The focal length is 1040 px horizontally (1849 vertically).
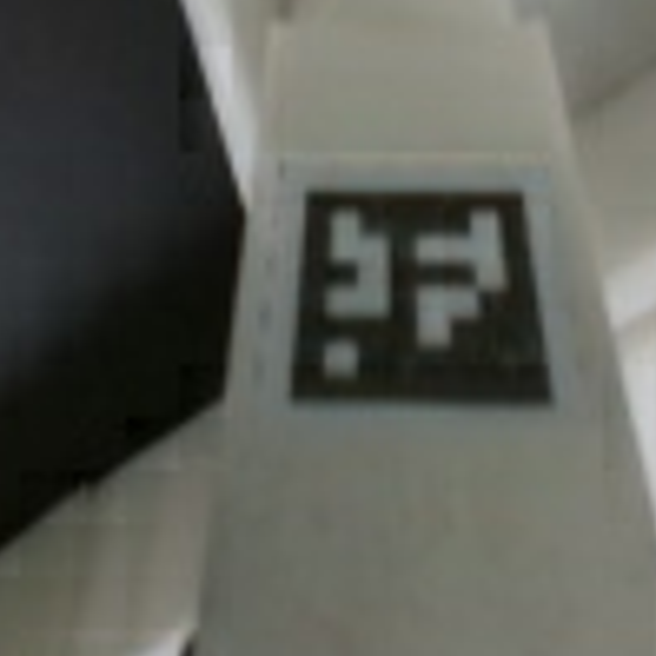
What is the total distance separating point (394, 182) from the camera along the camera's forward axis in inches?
3.50

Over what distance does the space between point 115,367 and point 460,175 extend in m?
0.086

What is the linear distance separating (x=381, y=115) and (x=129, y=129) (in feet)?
0.215

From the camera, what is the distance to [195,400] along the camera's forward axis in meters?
0.164

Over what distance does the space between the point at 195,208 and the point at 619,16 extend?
62 millimetres

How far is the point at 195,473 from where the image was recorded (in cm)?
15.6

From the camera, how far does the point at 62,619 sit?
153mm

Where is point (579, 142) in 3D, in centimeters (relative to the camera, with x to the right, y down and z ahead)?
(3.4, -1.4, 14.1)

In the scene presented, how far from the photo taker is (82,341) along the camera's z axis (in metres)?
0.162

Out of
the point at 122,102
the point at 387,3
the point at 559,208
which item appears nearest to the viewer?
the point at 559,208

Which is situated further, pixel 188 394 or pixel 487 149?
pixel 188 394

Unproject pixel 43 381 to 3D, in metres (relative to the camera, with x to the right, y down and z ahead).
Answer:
(-0.044, 0.005, 0.164)

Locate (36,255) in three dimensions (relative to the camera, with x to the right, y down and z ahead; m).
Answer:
(-0.044, -0.006, 0.158)

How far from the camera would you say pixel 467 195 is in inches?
3.45

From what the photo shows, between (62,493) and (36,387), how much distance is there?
0.012 metres

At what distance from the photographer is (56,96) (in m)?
0.150

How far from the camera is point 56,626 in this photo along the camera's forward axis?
0.503 ft

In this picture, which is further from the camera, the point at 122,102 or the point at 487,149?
the point at 122,102

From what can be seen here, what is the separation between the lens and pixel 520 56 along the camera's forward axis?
0.328 ft

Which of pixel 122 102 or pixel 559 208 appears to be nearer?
pixel 559 208

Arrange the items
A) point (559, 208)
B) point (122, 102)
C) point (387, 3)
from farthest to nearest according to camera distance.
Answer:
point (122, 102)
point (387, 3)
point (559, 208)
